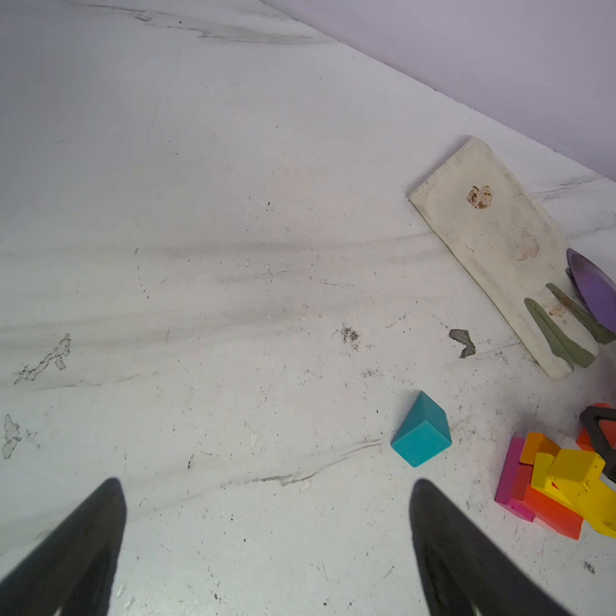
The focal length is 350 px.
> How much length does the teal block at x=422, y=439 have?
About 5.5cm
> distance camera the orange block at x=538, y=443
About 30.7cm
